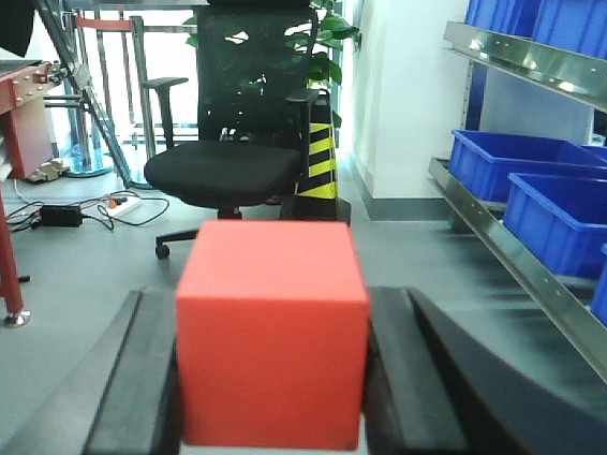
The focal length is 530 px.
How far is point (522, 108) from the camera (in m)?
2.169
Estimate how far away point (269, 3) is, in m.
1.993
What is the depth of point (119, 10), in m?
2.960
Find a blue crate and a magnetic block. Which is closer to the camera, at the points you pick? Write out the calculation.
Blue crate: at (503, 6), depth ≈ 164.5 cm
Magnetic block: at (271, 298), depth ≈ 8.2 cm
Compare the depths: 8.2 < 164.5
Closer: magnetic block
